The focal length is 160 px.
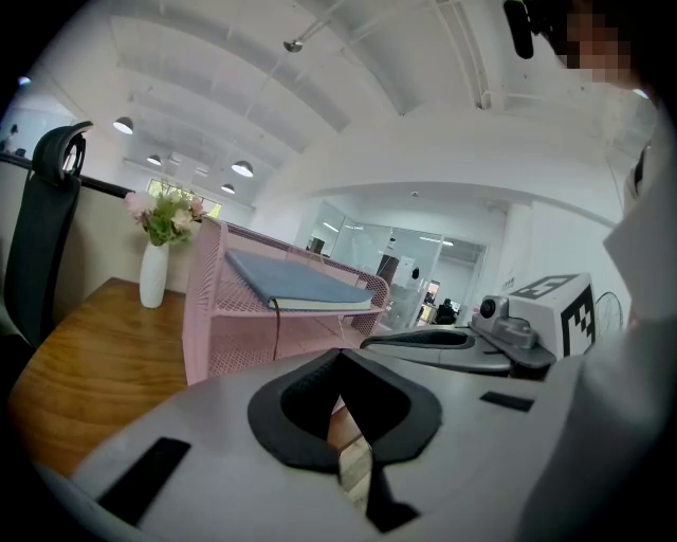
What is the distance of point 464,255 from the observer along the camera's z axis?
2881mm

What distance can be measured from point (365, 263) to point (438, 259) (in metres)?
1.669

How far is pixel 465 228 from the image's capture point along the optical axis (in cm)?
258.1

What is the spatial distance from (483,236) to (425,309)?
1963 mm

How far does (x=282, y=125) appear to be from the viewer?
263.8cm

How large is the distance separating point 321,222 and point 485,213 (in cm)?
349.4

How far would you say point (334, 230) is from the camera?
3.953 m

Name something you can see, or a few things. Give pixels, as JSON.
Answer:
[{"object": "organizer", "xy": [229, 328]}, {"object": "notebook", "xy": [300, 283]}]

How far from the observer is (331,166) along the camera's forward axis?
2.579 m

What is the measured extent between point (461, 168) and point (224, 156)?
537.6 centimetres

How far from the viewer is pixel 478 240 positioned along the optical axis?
2432 millimetres

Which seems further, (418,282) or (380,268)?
(418,282)

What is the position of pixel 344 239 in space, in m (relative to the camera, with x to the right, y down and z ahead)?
(0.118, -0.793, 4.084)

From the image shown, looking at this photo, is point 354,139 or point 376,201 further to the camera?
point 376,201

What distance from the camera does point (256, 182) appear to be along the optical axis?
4.475m

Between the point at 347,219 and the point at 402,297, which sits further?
the point at 347,219

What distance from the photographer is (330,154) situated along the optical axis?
267.5 cm

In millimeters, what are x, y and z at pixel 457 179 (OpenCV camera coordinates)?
(1158, -896, 1239)
